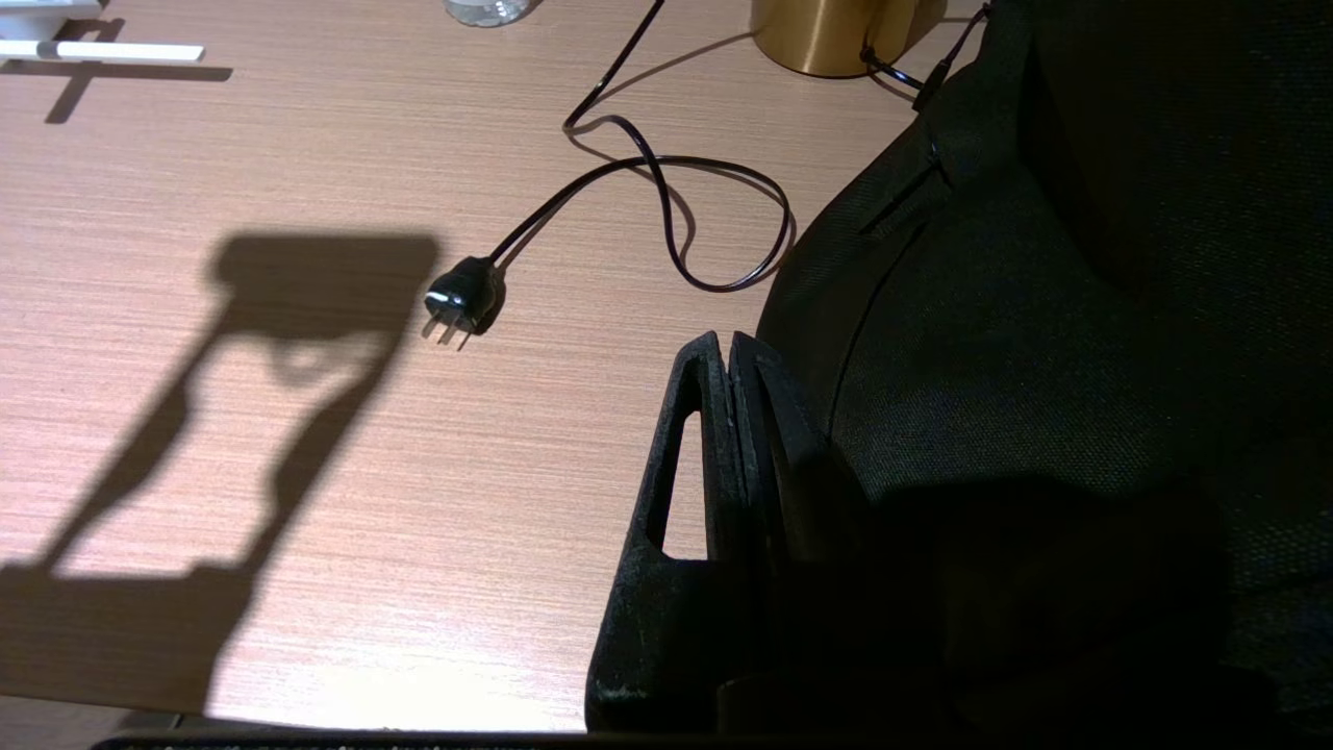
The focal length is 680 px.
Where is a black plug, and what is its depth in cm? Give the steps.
Position in the image: (464, 293)
Endpoints: (424, 301), (499, 301)
Size in pixels = 499 - 424 = 75 px
Real size ≈ 3.9 cm
Distance from the camera = focal length × real size / size in pixels = 680 × 3.9 / 75 = 35.4 cm
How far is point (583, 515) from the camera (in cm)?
31.6
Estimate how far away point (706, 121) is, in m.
0.442
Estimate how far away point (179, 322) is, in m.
0.369
